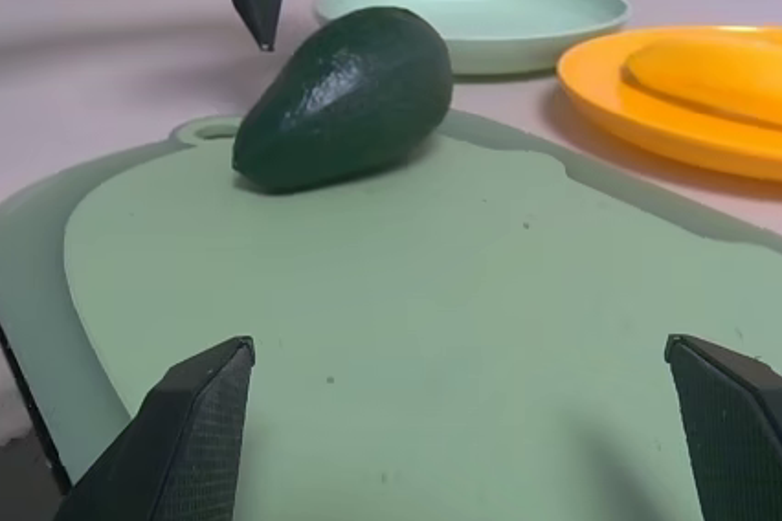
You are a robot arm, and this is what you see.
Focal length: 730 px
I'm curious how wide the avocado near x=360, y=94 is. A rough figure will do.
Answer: 2 inches
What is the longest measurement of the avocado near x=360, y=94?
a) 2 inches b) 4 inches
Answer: b
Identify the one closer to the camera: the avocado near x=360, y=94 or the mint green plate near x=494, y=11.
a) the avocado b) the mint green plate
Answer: a
